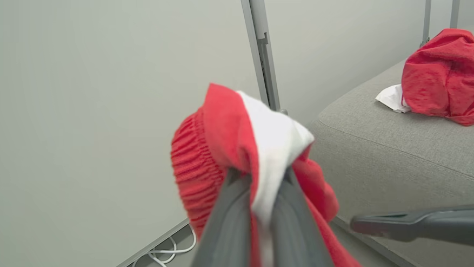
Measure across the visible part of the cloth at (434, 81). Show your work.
Physical span ≈ 15.0 cm
Endpoints: (414, 53), (466, 125)
Span in pixels = √((466 − 414)² + (125 − 53)²) = 89 px
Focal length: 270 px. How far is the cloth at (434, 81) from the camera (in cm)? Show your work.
Depth = focal length × physical span / span in pixels = 270 × 15.0 / 89 = 45.5 cm
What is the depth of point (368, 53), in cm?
113.6
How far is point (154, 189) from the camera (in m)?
0.678
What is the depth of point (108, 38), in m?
0.530
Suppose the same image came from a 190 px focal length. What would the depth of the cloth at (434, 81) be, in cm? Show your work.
Depth = focal length × physical span / span in pixels = 190 × 15.0 / 89 = 32.0 cm
